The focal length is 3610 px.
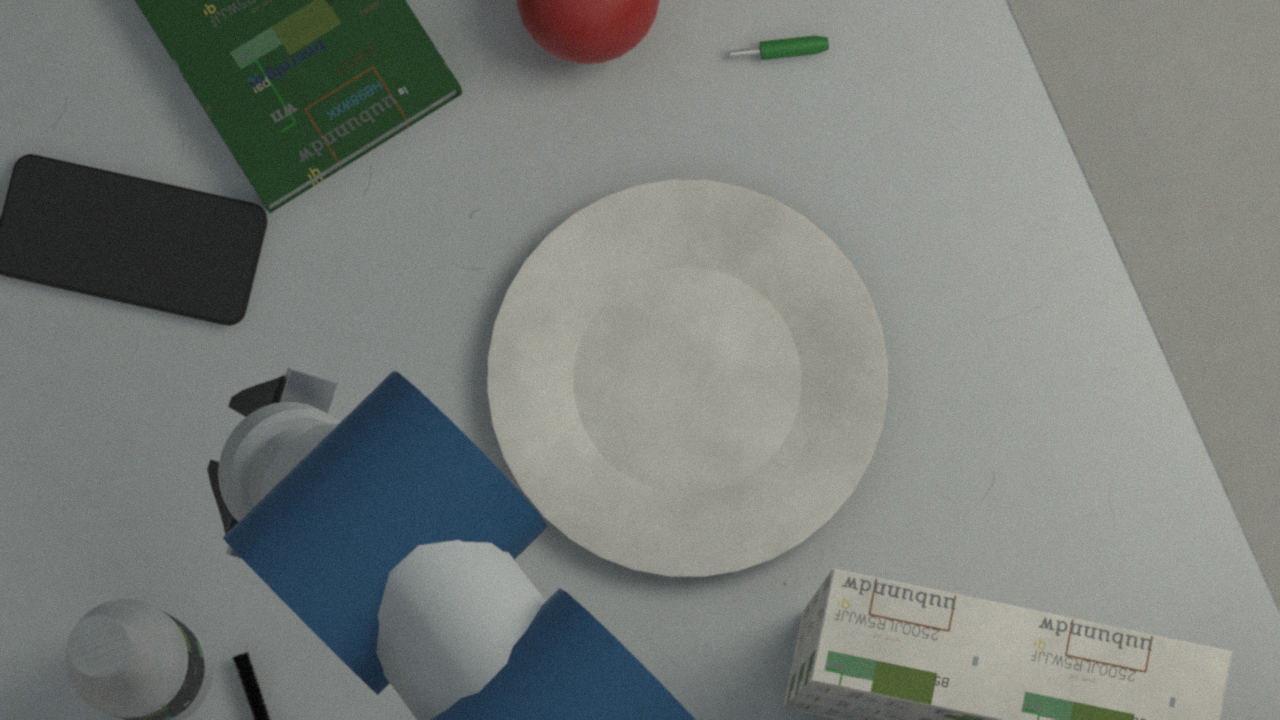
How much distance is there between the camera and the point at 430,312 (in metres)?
2.016

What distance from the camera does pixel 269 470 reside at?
1.565 metres

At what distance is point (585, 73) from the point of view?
2.035 metres

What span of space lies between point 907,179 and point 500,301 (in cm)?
23.8

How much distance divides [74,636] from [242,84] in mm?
387

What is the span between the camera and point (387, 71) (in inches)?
79.27

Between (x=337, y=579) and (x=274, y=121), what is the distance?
589mm

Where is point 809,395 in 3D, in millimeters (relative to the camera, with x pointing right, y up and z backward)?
(94, -20, -2005)

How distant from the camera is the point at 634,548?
78.07 inches

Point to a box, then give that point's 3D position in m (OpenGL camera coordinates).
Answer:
(986, 661), at (0.163, -0.142, -1.703)

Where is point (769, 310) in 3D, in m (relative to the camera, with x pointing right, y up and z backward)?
(0.072, 0.028, -2.013)

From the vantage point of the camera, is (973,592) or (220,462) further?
(973,592)

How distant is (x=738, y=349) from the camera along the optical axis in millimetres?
2010

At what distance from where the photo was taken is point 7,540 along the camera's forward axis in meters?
1.997

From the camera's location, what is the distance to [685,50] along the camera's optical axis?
2038 mm

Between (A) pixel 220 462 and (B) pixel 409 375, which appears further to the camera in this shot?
(B) pixel 409 375

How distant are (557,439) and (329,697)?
189 millimetres

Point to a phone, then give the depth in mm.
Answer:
[130,239], 2012 mm
